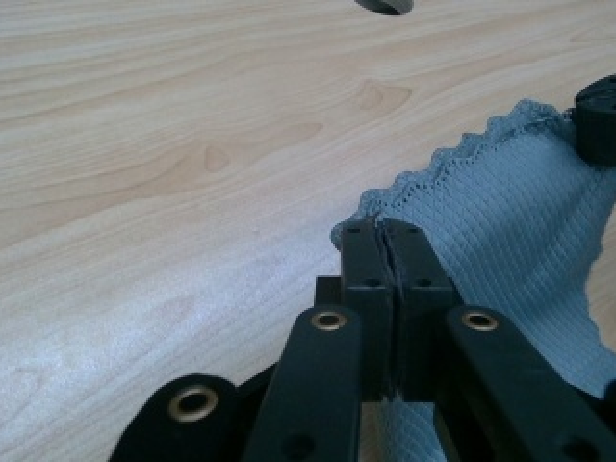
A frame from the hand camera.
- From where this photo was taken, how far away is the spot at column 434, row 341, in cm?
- 7.1 cm
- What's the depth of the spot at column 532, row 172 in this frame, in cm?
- 11.1 cm
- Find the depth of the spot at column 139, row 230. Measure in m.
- 0.170 m
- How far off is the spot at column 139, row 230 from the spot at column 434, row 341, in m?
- 0.134 m
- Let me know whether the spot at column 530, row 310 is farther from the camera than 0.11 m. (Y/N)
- Y
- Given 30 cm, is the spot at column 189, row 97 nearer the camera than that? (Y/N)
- Y
